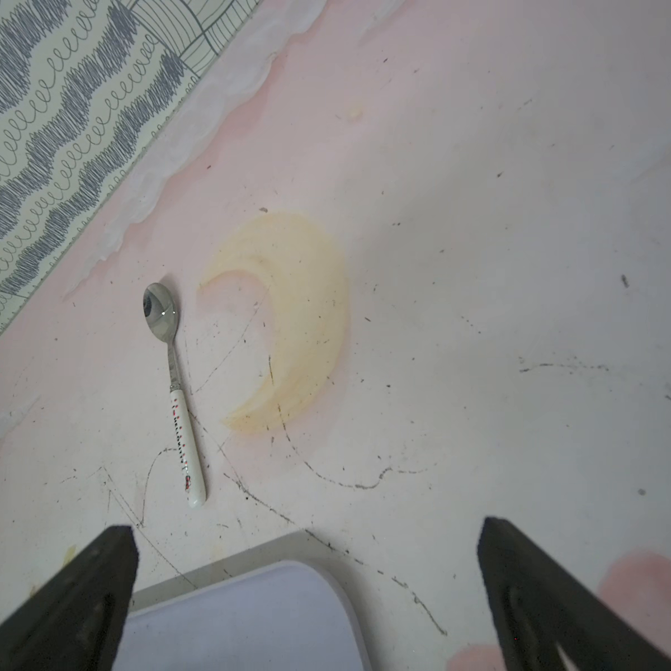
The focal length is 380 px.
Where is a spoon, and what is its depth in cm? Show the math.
Pixel: (160, 308)
Opposite edges: (155, 283), (197, 507)
Apparent span = sqrt((197 - 155)^2 + (507 - 283)^2) = 228 px
Actual span: about 17.4 cm
Depth = focal length * actual span / apparent span = 380 * 17.4 / 228 = 29.0 cm
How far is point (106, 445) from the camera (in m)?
0.352
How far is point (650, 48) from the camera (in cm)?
16.7
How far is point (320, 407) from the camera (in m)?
0.227
